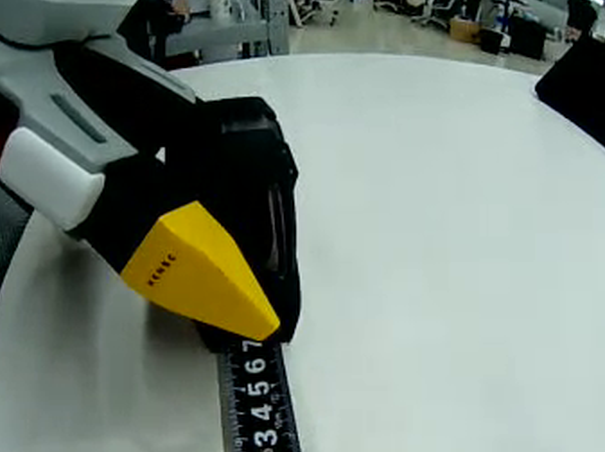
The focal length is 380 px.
**Judge whether point (304, 302) lies more than 80mm away from the camera.
1. Yes 2. No**
1

**Range to the blade near (261, 417)?
1. 34mm 2. 120mm 3. 64mm**
2

**Compute the depth of point (148, 406) in camera coordinates.
1. 131mm 2. 318mm 3. 204mm 4. 496mm**
1

**Find the depth of point (440, 417).
1. 467mm 2. 69mm 3. 247mm 4. 130mm**
4

